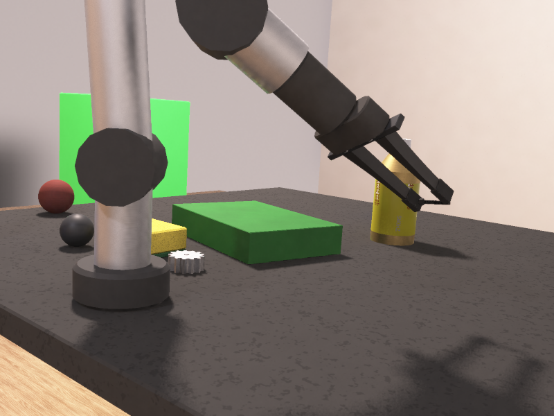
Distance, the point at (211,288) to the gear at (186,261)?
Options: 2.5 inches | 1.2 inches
2.5 inches
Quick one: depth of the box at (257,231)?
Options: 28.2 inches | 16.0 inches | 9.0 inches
28.2 inches
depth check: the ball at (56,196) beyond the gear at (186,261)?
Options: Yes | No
Yes
